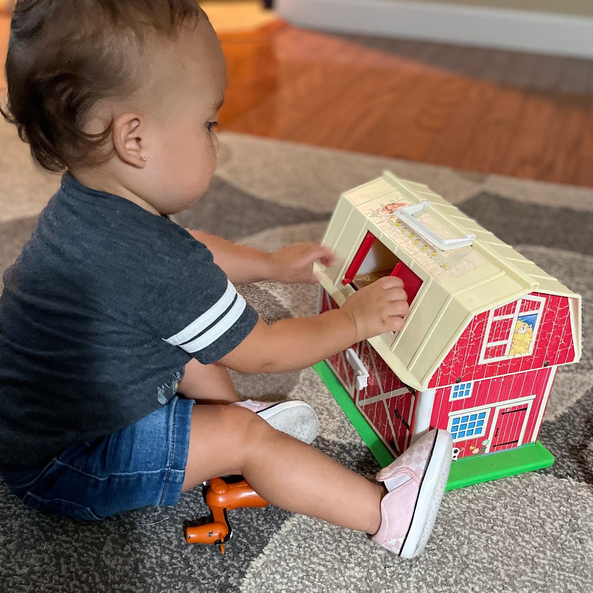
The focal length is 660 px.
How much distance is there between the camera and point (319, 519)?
28.1 inches

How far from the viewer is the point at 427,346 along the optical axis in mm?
678

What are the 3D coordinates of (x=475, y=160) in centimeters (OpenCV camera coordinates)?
(44, -34, 164)

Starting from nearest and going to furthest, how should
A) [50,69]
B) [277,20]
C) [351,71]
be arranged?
1. [50,69]
2. [351,71]
3. [277,20]

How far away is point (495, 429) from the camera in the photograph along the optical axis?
77 cm

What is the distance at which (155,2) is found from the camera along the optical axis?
56cm

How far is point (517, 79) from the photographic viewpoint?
2197 mm

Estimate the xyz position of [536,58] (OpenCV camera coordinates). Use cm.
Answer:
(87, -86, 239)

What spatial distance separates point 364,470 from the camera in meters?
0.78

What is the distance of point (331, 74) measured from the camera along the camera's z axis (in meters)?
2.20

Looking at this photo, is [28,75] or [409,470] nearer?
[28,75]

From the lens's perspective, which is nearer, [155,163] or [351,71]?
[155,163]

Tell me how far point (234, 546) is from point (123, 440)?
16 cm

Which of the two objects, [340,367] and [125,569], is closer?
[125,569]

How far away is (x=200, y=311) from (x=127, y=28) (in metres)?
0.25

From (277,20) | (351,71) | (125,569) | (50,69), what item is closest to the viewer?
(50,69)

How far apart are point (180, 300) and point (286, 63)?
1.86 meters

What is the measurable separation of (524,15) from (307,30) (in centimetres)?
82

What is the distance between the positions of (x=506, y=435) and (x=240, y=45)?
2.04 m

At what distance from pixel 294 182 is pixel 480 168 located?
46 centimetres

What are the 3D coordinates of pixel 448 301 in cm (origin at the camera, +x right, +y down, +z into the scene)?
(15, 0, 66)

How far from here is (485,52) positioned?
2.44 metres

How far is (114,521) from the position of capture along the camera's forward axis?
710 mm
